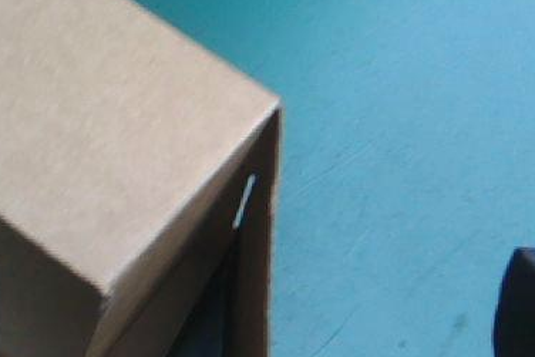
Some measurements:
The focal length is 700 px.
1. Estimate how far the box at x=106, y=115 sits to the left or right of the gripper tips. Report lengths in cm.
left 4.8 centimetres
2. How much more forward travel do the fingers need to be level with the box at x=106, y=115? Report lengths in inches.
4.9 inches
